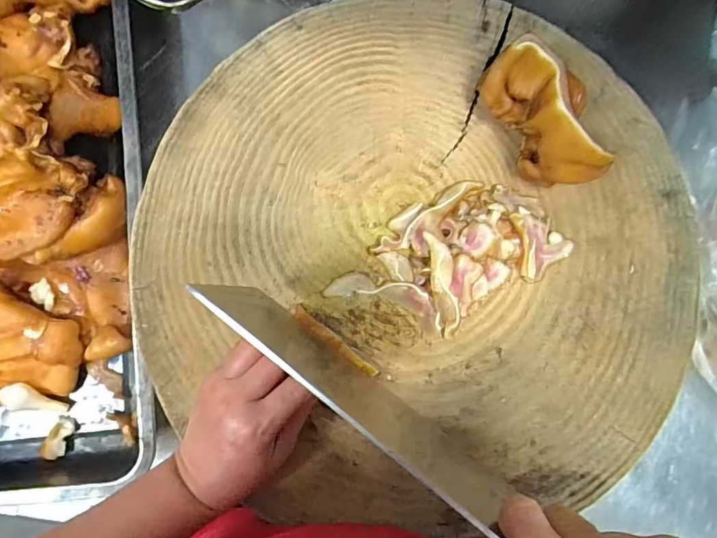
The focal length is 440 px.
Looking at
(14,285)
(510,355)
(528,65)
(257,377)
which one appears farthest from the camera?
(14,285)

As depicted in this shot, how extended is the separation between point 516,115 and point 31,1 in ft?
1.467

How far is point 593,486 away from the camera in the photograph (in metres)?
0.353

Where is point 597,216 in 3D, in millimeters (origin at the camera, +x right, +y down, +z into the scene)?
(202, -45, 377)

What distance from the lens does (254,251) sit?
363 millimetres

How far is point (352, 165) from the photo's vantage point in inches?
14.66

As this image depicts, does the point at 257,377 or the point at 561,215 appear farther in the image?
the point at 561,215

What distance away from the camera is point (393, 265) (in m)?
0.363

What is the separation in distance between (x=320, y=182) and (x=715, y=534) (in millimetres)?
517

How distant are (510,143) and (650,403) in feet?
0.803

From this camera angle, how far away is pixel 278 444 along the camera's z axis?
30.7 centimetres

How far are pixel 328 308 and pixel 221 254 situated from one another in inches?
3.83

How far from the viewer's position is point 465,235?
0.350 metres

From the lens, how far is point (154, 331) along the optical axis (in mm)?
352

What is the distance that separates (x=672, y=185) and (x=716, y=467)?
0.958 ft

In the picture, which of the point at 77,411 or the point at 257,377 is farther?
the point at 77,411

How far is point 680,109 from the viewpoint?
48.4 cm

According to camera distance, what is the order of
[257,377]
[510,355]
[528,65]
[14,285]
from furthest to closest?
[14,285], [510,355], [528,65], [257,377]

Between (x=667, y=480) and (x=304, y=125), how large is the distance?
19.15 inches

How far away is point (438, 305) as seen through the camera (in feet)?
1.151

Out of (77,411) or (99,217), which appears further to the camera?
(77,411)

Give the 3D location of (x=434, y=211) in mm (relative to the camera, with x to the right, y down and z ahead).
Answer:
(61, -47, 358)

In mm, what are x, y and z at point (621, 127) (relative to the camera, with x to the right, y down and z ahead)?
(226, -121, 382)
